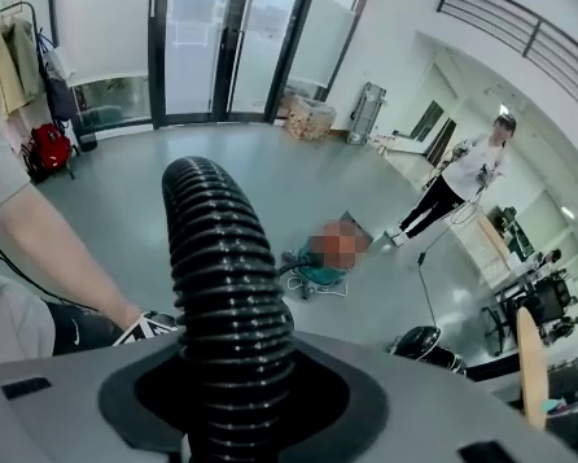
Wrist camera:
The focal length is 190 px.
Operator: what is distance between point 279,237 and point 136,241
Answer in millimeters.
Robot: roughly 1059 mm
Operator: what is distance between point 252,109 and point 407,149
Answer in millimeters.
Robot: roughly 5089 mm
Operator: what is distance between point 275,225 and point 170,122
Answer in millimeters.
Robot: roughly 1919 mm
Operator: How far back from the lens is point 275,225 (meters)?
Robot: roughly 1.625 m
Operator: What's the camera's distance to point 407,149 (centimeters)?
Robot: roughly 550.7 cm
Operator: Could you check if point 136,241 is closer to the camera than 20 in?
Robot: no
